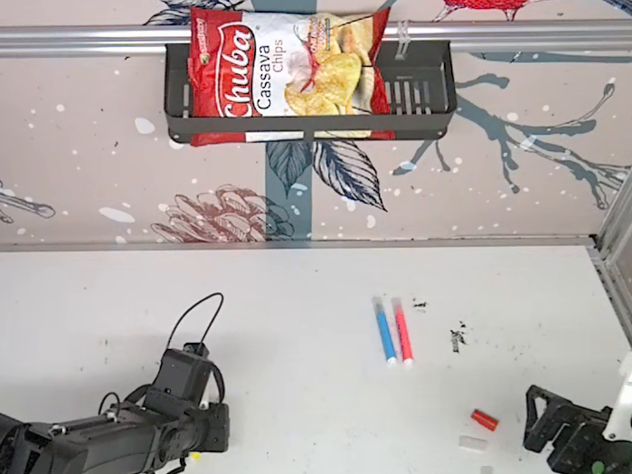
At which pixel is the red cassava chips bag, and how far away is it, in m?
(245, 61), 0.888 m
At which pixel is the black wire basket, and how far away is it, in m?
(421, 79), 0.961 m
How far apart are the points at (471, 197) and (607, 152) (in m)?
0.231
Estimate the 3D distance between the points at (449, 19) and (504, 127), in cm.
22.1
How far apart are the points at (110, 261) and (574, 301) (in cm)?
85.2
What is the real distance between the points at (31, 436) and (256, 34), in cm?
59.8
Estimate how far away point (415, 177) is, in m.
1.181
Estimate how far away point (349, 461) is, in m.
0.961
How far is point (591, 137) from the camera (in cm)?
109.4
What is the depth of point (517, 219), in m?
1.227
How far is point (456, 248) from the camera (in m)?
1.282
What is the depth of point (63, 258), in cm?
124.1
